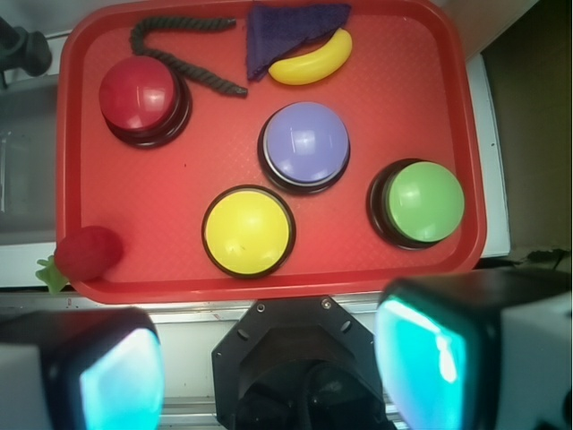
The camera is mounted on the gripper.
red button pixel: (x=139, y=95)
range to the toy banana: 283 mm.
Euclidean the spot at (x=356, y=71)–the spot at (x=25, y=284): 430 mm.
range to the spot at (x=131, y=243): 296 mm.
green button in view: 1.
